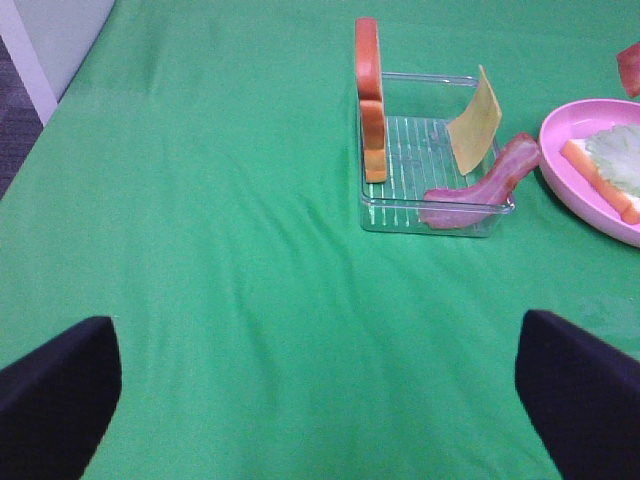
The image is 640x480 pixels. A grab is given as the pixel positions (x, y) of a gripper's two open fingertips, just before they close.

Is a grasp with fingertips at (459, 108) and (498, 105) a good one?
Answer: Yes

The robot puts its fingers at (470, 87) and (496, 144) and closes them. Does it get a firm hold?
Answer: Yes

